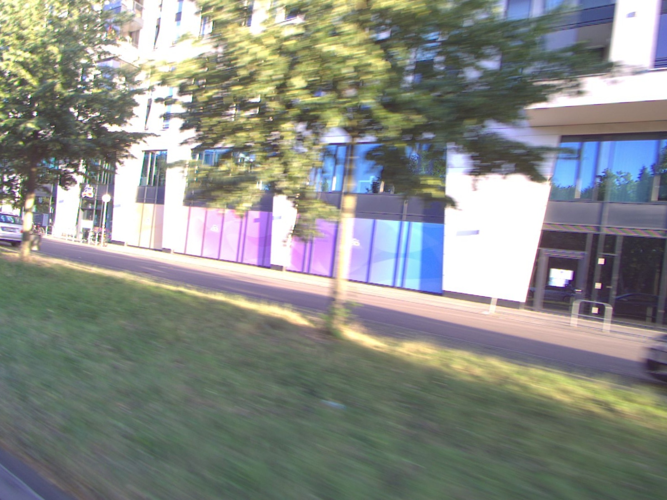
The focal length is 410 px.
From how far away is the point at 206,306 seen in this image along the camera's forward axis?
26.5 feet

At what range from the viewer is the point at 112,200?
31.4 meters

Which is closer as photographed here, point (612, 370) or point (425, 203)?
point (425, 203)

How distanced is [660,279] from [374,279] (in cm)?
1097

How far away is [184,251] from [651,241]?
24527 millimetres

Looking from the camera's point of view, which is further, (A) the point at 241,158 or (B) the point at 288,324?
(A) the point at 241,158

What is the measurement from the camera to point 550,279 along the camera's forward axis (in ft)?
55.0

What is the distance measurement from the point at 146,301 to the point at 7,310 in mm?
2238

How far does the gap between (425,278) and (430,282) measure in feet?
1.00

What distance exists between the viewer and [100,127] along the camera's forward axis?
11.6 metres

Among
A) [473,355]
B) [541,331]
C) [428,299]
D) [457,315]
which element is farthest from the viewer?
[428,299]

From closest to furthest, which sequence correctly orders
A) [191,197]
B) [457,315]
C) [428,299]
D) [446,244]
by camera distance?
[191,197] < [457,315] < [428,299] < [446,244]

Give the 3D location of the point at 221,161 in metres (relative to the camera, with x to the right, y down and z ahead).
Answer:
(-1.94, -1.47, 7.08)

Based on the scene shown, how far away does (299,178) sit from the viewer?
6.31m

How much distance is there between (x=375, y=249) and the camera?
67.2 ft

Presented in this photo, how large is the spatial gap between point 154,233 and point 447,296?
2074 cm

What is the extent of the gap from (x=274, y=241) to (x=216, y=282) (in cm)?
886

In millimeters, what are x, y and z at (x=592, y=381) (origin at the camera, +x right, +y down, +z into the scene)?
(3662, 1794, 5922)

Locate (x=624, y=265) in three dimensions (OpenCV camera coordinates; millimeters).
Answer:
(10748, 564, 15615)

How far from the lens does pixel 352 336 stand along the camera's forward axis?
6.34 m

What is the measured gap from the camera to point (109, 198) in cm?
3158

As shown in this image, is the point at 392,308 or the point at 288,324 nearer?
the point at 288,324

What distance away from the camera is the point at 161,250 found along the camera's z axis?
92.8 ft
